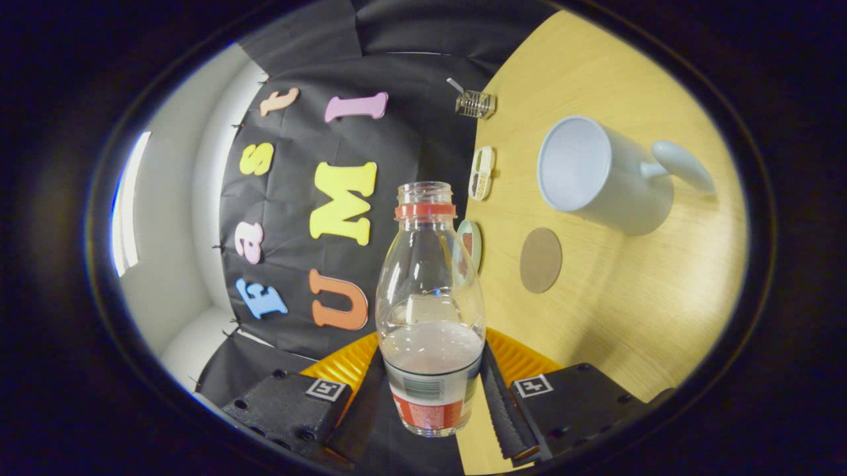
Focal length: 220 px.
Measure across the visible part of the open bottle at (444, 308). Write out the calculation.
True span ≈ 5.6 cm
Opposite edges: (375, 311), (484, 307)
Span in the image = √((484 − 375)² + (311 − 307)²) = 109 px
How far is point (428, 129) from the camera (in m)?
0.711
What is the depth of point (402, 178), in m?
0.755
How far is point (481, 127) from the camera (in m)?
0.559
